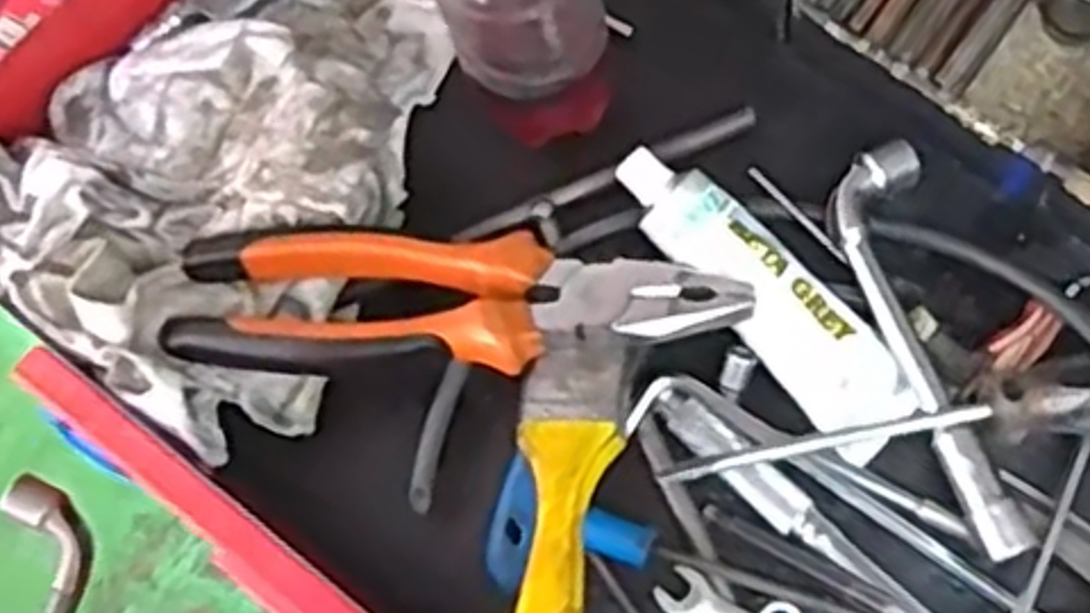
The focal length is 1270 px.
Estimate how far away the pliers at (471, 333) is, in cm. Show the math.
Edges: (169, 321), (739, 321)
Physical size parallel to the image plane ≈ 19.6 cm
Size in the image = 739 - 169 = 570 px
Distance from the camera = focal length · physical size / size in the image = 1270 · 19.6 / 570 = 43.7 cm
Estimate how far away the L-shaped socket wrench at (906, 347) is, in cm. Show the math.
Edges: (864, 151), (990, 560)
Physical size parallel to the image plane ≈ 15.2 cm
Size in the image = √((990 - 864)² + (560 - 151)²) = 428 px
Distance from the camera = focal length · physical size / size in the image = 1270 · 15.2 / 428 = 45.1 cm
